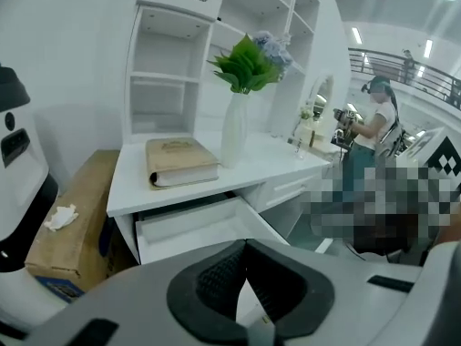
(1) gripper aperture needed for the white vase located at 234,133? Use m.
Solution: 0.063 meters.
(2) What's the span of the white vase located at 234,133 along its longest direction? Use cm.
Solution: 20.5 centimeters.
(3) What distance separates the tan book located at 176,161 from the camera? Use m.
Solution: 0.288 meters.
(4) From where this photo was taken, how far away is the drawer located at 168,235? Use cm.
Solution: 36.2 centimeters.
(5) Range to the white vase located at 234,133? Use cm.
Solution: 35.2 centimeters.
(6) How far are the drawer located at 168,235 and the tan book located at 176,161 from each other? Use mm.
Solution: 234 millimeters.
